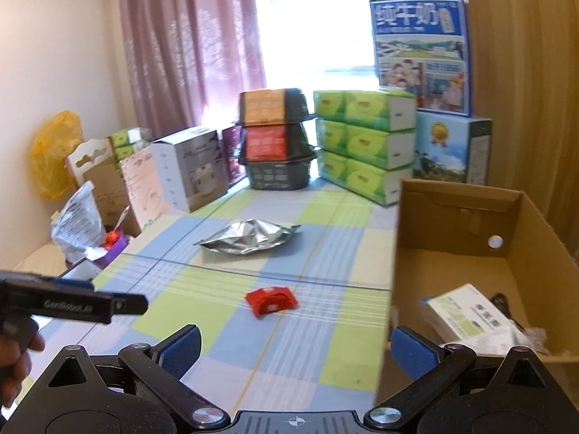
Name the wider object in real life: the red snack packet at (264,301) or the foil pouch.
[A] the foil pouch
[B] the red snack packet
A

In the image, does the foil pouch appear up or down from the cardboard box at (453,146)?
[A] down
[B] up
A

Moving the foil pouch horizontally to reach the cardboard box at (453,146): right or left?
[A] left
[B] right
B

